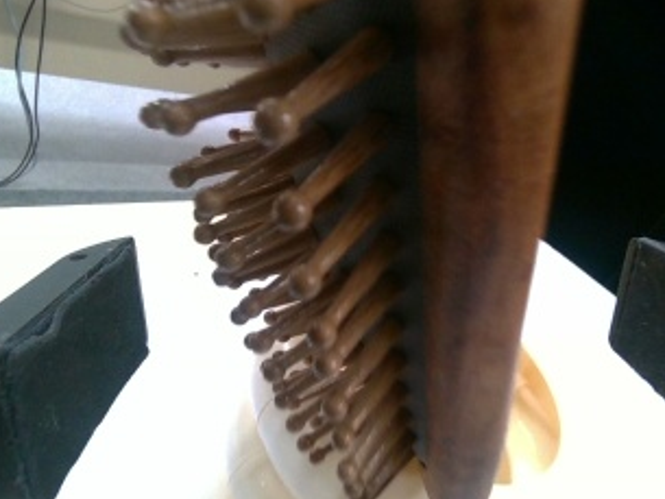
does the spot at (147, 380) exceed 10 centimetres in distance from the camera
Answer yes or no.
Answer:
Yes.
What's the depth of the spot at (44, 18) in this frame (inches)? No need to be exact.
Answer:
That's 44 inches.
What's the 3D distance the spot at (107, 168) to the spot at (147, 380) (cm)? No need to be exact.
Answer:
Looks like 154 centimetres.
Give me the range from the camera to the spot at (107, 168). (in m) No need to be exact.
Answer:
The camera is 1.56 metres from the spot at (107, 168).
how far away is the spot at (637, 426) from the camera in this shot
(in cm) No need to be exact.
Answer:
Estimated at 32 centimetres.
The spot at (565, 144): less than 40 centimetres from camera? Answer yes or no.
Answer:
No.
